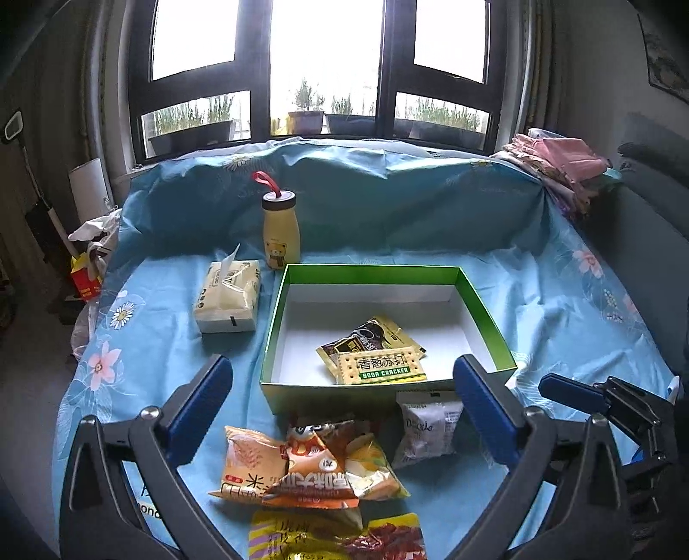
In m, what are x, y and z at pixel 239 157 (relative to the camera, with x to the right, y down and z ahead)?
(-0.245, -0.288, 0.525)

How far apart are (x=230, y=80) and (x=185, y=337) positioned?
3.622 ft

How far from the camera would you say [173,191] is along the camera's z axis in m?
0.515

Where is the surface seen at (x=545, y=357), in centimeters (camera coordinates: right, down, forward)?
(31.7, 12.0, 31.9)

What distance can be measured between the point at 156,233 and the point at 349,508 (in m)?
0.680

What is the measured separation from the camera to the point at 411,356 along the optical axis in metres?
0.312

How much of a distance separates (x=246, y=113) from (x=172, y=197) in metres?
0.730

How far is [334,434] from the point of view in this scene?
8.09 inches

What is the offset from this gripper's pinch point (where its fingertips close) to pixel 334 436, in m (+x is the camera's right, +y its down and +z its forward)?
(-0.010, 0.102, 0.075)

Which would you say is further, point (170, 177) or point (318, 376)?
point (170, 177)

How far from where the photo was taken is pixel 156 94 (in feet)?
2.434

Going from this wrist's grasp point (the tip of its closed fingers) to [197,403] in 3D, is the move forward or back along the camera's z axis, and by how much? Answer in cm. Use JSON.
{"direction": "back", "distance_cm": 5.6}

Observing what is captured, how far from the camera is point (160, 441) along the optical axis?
0.177 ft

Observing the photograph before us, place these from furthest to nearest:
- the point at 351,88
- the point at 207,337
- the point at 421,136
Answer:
the point at 421,136
the point at 351,88
the point at 207,337

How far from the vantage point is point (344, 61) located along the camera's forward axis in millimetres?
905

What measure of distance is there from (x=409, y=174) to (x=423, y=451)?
0.538m

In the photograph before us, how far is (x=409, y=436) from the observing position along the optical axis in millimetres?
219

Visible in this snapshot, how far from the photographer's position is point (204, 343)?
1.099 feet

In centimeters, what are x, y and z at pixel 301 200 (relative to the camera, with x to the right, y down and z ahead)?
(-9.5, -17.6, 54.6)

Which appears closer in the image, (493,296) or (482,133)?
(493,296)

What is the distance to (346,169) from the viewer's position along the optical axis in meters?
0.543

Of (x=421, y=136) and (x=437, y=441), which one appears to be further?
(x=421, y=136)

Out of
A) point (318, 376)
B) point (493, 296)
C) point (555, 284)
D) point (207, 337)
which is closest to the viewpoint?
point (318, 376)

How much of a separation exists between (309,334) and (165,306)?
26.6 cm

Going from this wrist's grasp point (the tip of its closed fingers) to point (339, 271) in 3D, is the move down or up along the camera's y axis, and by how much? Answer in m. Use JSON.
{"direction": "up", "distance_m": 0.051}

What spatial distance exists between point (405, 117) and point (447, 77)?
328 mm

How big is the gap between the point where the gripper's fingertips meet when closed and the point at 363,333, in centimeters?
22.5
